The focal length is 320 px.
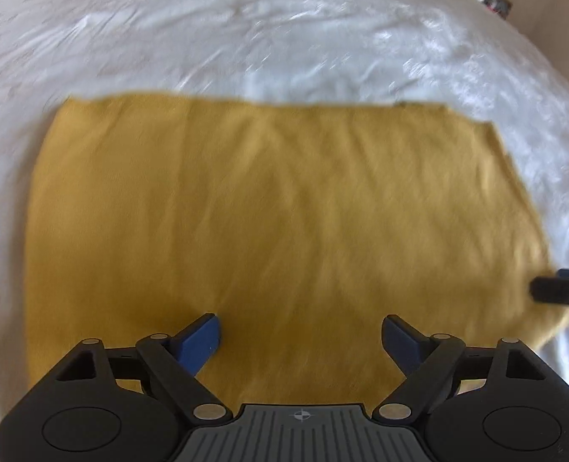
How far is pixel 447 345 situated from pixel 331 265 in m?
0.092

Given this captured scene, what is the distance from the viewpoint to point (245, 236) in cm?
17.1

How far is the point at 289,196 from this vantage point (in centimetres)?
18.9

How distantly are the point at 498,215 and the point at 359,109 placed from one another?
5.93 inches

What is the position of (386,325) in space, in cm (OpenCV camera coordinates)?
(4.4, 4.1, 12.7)

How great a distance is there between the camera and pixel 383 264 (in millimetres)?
179

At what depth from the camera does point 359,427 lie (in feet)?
0.174

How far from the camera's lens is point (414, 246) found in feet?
0.620

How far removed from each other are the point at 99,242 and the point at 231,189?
0.272ft

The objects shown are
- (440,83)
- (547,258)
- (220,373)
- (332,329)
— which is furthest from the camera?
(440,83)

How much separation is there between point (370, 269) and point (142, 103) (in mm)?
200

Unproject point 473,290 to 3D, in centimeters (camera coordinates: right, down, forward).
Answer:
(12.7, 3.9, 18.1)

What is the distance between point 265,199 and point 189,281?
0.216ft

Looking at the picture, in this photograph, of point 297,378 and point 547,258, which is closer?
point 297,378

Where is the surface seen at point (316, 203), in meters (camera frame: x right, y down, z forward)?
(0.019, -0.017, 0.190)

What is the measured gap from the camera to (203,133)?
0.200 m

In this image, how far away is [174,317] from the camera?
0.143 metres

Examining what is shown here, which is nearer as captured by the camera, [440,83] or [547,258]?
[547,258]

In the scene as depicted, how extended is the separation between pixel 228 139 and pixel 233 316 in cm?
11.6

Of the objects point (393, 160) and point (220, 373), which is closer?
point (220, 373)

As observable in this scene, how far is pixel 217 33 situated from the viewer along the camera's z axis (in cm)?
28.3

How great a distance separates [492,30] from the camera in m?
0.607

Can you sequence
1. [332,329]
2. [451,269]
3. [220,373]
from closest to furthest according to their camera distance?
[220,373]
[332,329]
[451,269]
